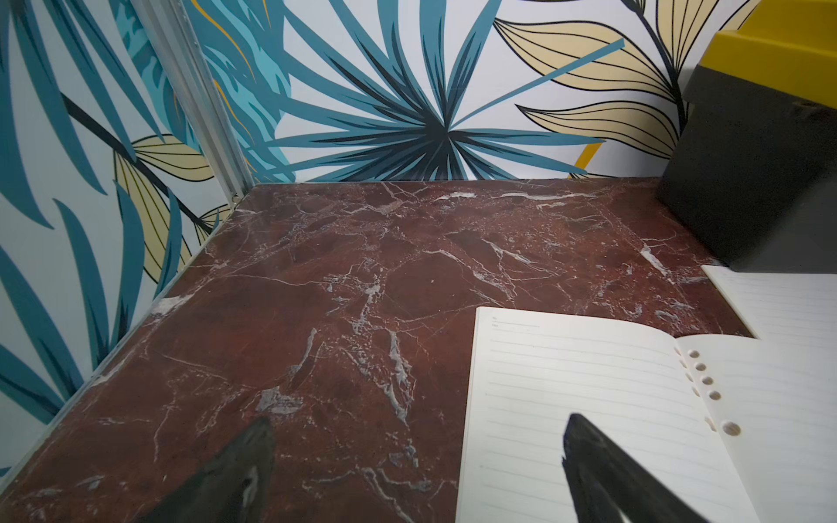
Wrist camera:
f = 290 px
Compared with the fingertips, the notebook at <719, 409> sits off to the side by eight inches to the right.
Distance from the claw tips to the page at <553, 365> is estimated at six inches.
